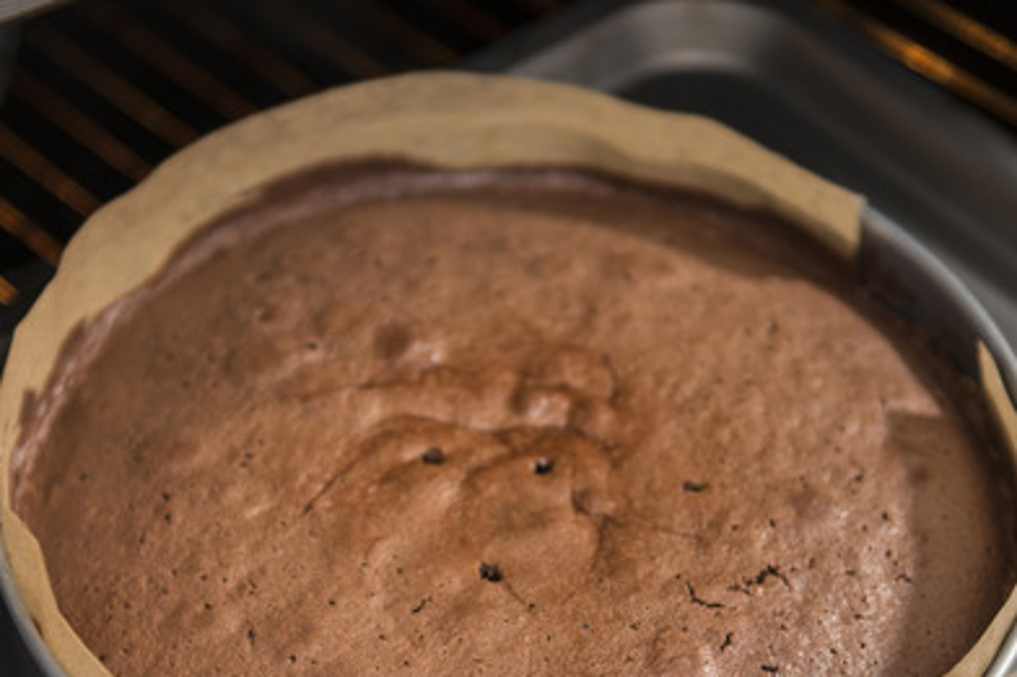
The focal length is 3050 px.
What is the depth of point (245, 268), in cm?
78.2
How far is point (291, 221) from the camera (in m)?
0.802
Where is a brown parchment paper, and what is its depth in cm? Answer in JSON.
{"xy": [452, 143], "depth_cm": 80.9}
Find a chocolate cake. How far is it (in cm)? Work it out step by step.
Location: (509, 491)
Endpoints: (19, 460), (1015, 514)
Apparent span = √((1015 − 19)² + (514 − 460)²) = 997 px
Physical span ≈ 23.8 cm
Depth = focal length × physical span ÷ apparent span = 3050 × 23.8 ÷ 997 = 72.8 cm
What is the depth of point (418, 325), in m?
0.759
